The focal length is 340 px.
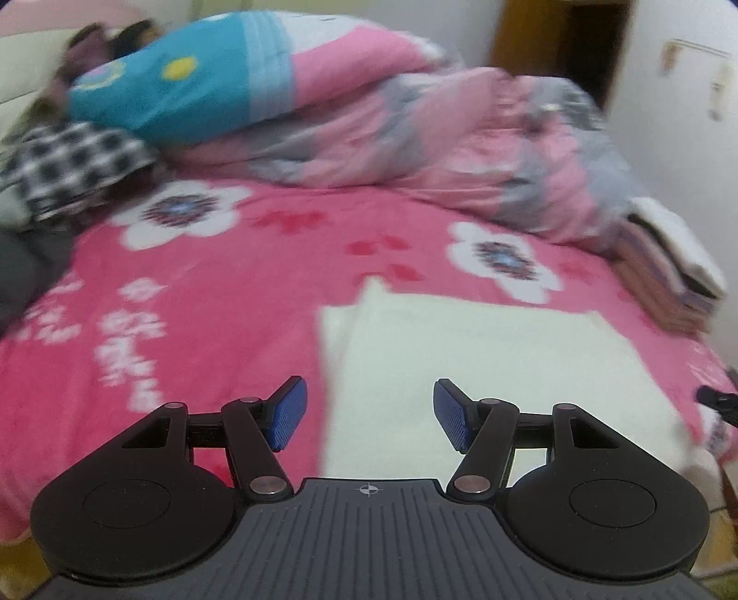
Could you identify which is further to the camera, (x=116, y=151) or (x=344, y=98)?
(x=344, y=98)

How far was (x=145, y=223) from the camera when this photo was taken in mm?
445

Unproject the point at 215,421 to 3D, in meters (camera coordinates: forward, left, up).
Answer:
(0.088, 0.045, -0.033)

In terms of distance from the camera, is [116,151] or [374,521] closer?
[374,521]

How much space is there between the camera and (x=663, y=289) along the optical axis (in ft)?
1.806

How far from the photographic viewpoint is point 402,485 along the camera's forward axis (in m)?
0.062

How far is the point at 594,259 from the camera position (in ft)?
2.424

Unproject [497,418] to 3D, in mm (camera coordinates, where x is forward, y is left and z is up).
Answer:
(88, -35, -31)

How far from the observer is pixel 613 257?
29.65 inches

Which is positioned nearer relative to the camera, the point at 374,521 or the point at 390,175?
the point at 374,521

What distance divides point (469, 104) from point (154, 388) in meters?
0.805

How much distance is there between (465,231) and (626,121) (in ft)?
6.092

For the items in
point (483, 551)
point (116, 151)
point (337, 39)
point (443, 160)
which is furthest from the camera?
point (443, 160)

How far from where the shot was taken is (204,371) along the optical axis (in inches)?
10.70

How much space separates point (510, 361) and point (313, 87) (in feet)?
1.887

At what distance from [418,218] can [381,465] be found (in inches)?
20.12

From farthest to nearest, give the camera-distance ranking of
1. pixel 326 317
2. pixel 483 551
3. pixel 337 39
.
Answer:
pixel 337 39, pixel 326 317, pixel 483 551

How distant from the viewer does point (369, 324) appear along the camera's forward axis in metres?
0.328

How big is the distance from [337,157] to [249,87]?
0.732ft

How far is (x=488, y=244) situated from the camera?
0.629 meters

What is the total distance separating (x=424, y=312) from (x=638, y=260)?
25.62 inches

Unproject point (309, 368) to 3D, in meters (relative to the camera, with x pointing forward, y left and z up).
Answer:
(0.308, 0.056, -0.058)

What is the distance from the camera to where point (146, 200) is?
0.496 m
